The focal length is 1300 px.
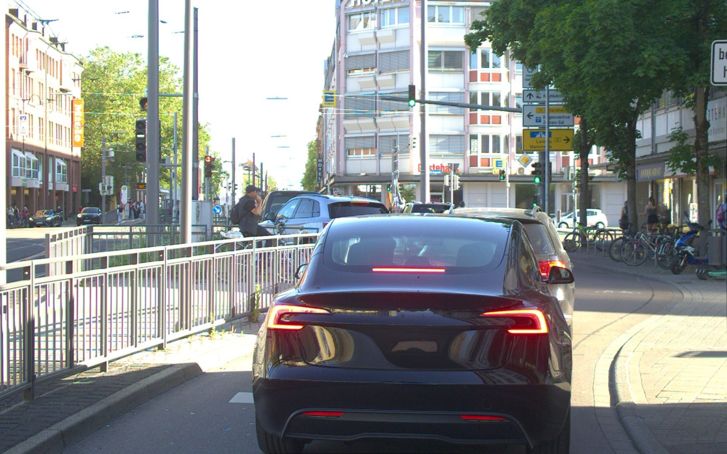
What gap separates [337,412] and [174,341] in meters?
5.09

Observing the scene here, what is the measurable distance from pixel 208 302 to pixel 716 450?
6.00 metres

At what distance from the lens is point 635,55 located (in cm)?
2789

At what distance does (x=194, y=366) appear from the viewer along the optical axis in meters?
11.0

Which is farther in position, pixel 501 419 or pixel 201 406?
pixel 201 406

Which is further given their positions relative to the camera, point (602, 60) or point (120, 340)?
point (602, 60)

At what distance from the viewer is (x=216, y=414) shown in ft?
30.2

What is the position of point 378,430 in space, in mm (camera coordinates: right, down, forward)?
(94, 1079, 6771)

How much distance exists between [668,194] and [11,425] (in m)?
44.8

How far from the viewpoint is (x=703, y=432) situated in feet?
28.4

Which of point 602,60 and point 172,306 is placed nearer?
point 172,306

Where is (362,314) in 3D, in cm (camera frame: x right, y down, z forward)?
(1, 49, 693)

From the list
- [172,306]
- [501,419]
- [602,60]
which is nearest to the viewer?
[501,419]

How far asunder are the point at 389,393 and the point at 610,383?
4.82 m

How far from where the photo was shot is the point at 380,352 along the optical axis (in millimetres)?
6896

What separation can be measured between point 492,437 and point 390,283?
3.16ft

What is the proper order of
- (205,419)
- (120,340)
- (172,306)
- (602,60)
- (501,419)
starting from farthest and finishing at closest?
(602,60)
(172,306)
(120,340)
(205,419)
(501,419)

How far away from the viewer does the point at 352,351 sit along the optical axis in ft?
22.6

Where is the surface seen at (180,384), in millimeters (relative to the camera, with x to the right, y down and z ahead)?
(-1450, 1292, 10433)

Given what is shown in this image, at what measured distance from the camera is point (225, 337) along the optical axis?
13048 millimetres

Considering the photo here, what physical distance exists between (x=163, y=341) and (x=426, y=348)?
513 cm

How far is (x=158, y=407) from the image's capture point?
9536 mm

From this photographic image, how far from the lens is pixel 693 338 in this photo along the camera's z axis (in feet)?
48.3
